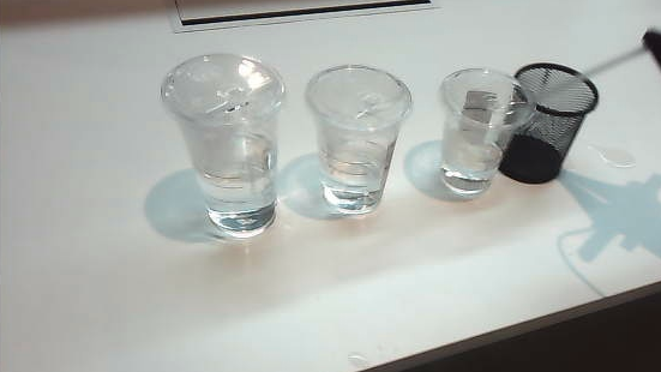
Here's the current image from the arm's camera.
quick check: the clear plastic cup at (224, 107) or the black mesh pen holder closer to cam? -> The clear plastic cup is the nearer one.
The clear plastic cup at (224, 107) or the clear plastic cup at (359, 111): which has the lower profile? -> It's the clear plastic cup at (359, 111).
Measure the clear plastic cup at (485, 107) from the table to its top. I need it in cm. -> Its top is 11.0 cm up.
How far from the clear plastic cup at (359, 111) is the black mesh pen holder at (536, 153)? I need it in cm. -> 24.0 cm or so.
